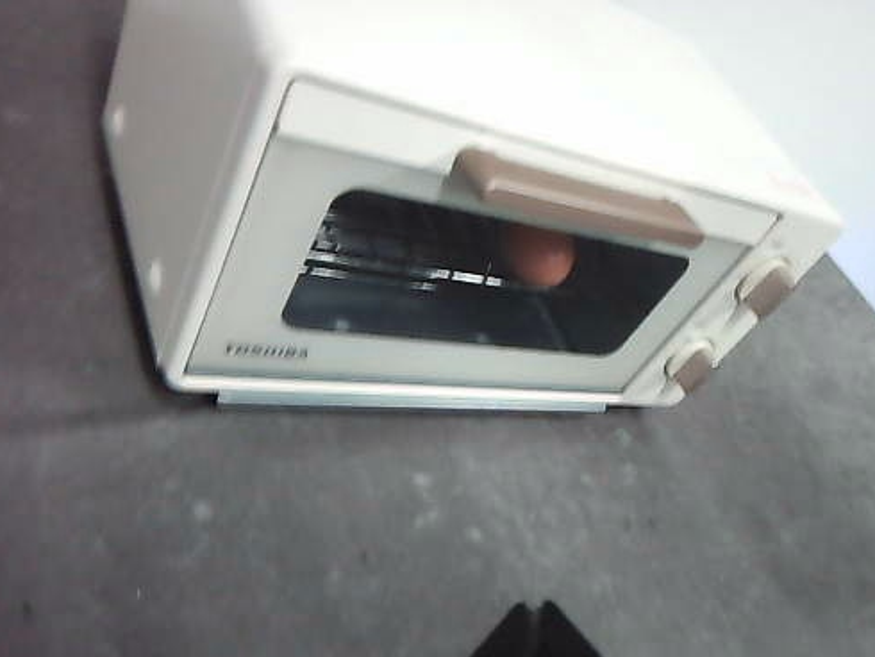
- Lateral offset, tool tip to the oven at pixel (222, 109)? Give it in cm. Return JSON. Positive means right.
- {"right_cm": -12.4}
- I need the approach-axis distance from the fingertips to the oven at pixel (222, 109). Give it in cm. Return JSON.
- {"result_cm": 23.7}
